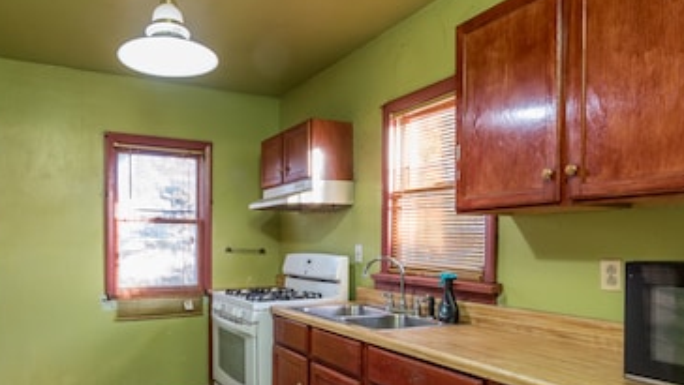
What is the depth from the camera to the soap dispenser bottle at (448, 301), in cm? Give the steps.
Edges: (450, 272), (447, 323)
Real size across the line of sight ≈ 25.2 cm
Size in the image = √((450 − 447)² + (323 − 272)²) = 51 px
Focal length ≈ 490 px
Depth = focal length × real size ÷ size in the image = 490 × 25.2 ÷ 51 = 242.1 cm
